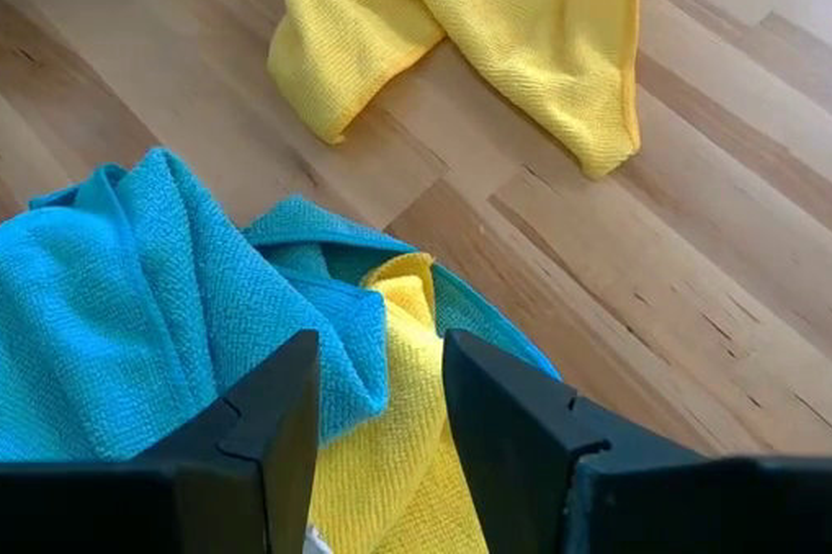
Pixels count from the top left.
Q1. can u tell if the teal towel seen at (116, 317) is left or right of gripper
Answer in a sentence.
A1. To line up with the teal towel seen at (116, 317), the gripper must shift left.

